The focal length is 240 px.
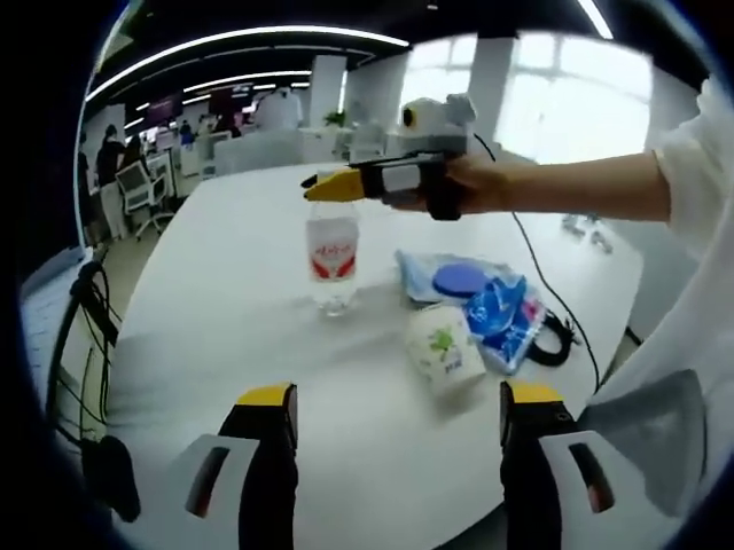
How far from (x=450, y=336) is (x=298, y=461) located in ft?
0.597

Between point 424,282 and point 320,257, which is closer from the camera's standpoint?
point 320,257

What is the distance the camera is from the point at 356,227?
9.66 inches

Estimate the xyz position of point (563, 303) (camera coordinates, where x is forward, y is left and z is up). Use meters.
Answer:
(0.391, -0.342, -0.040)

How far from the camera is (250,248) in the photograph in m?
0.395

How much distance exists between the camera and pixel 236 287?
313 mm

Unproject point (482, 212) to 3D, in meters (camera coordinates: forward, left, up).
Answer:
(0.257, -0.106, 0.080)

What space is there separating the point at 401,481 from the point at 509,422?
0.488ft

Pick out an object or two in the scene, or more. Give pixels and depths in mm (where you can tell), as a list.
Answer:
- white table (229, 332): 250 mm
- black cable (559, 339)
- white paper cup (445, 345): 216 mm
- clear water bottle (332, 254)

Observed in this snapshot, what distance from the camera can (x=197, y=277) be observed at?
312 mm

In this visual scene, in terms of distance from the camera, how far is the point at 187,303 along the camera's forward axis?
26.9 centimetres

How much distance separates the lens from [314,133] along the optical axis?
99.77 inches

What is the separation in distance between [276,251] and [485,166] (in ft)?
1.161

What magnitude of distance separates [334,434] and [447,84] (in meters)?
4.034

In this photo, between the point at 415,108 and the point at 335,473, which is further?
the point at 415,108

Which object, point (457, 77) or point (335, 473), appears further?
point (457, 77)

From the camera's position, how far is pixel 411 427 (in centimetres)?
20.2

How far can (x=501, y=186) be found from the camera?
0.728 feet
